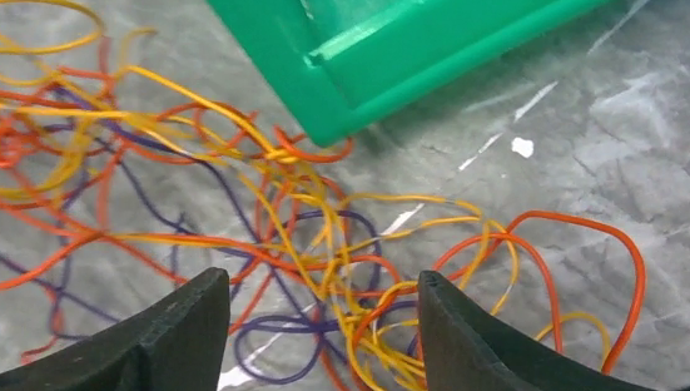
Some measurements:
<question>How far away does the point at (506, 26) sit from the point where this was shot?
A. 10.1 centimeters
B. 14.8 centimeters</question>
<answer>B.</answer>
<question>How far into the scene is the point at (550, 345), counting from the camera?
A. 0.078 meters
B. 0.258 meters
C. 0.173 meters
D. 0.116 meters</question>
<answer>C.</answer>
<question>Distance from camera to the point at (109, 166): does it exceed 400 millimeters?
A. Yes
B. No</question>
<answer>B.</answer>
